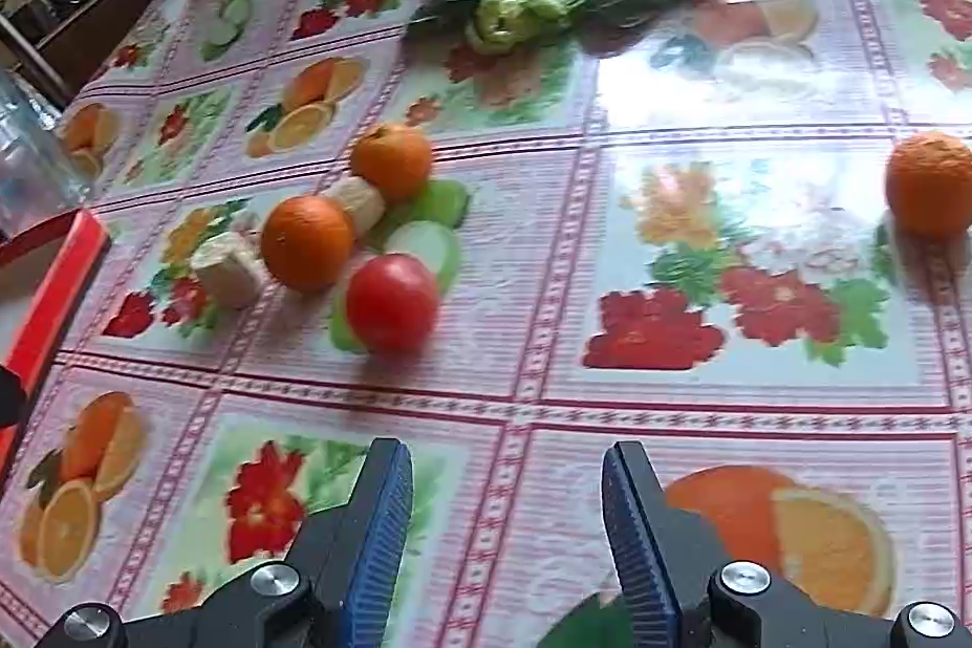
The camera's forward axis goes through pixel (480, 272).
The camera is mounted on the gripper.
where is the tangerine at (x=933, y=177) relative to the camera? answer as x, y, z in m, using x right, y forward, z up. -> [0.128, 0.157, 0.033]
